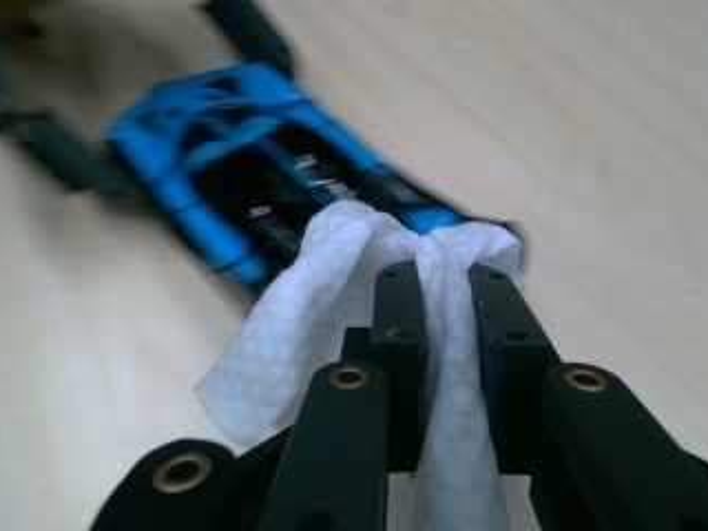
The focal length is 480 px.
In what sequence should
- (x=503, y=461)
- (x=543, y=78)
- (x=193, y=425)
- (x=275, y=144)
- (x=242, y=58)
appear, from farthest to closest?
(x=543, y=78) > (x=242, y=58) > (x=275, y=144) > (x=193, y=425) > (x=503, y=461)

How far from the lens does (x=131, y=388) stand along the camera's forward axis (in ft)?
0.464

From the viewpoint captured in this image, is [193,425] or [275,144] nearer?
[193,425]

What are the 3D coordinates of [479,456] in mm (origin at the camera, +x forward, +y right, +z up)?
(69, 18, -28)

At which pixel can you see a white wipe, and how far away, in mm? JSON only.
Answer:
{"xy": [304, 321], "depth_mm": 77}

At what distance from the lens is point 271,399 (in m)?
0.074

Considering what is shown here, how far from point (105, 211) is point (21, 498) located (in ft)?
0.296

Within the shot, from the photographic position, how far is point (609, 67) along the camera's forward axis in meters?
0.220

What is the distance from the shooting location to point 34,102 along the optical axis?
19.9cm

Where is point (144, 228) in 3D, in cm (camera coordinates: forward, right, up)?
(16.9, -7.1, 1.2)

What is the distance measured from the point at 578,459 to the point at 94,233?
164 millimetres

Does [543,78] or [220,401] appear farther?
[543,78]

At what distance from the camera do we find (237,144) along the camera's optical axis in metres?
0.156

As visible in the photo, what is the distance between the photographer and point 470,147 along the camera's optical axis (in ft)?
0.629

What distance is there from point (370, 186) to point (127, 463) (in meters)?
0.102

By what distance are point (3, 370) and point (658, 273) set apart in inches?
8.27

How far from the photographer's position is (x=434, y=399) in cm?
7.5

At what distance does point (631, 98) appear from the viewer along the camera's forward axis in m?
0.209
